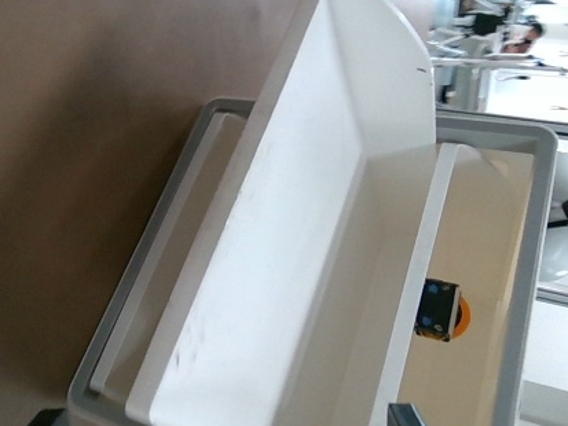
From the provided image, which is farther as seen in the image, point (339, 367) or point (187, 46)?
point (187, 46)

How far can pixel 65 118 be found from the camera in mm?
331

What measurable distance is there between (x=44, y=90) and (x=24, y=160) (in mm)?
44

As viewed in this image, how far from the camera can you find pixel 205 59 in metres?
0.468

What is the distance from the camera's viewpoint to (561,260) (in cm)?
83.5

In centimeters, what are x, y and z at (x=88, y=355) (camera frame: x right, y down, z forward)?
(-14.3, 10.4, 38.3)

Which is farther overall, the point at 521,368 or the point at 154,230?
the point at 154,230

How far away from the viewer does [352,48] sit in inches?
13.43

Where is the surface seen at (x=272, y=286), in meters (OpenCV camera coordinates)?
(-0.007, 0.043, 0.312)

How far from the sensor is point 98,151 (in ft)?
1.194

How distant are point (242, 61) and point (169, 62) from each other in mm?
123

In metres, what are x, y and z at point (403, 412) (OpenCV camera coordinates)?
(0.031, 0.053, 0.141)

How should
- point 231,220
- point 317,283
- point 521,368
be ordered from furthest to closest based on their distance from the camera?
point 317,283, point 521,368, point 231,220

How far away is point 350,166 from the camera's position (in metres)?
0.406

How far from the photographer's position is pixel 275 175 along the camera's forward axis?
28.8cm

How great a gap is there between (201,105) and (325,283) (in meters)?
0.198

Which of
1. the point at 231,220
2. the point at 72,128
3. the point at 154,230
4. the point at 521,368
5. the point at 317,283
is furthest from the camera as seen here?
the point at 154,230

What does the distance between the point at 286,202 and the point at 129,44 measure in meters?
0.171

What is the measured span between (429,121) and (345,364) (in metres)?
0.191

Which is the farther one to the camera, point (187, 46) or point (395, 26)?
point (187, 46)

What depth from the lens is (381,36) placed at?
1.088ft

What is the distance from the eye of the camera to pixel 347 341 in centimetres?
40.8

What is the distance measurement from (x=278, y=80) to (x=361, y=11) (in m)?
0.082
